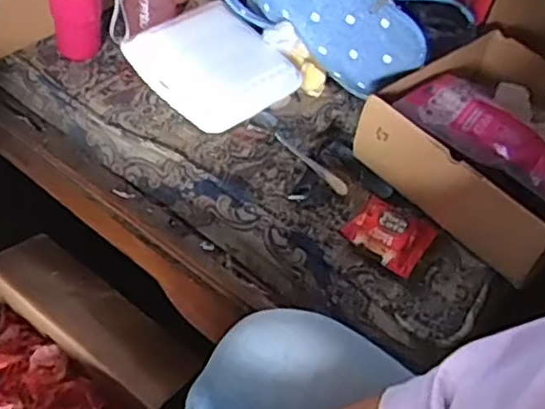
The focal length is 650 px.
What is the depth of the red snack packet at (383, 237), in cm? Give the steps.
Opposite edges: (358, 210), (423, 256)
Real size: about 9.0 cm
Size in pixels = sqrt((423 - 358)^2 + (256 - 210)^2) = 80 px
Distance from the camera = focal length * real size / size in pixels = 650 * 9.0 / 80 = 73.1 cm
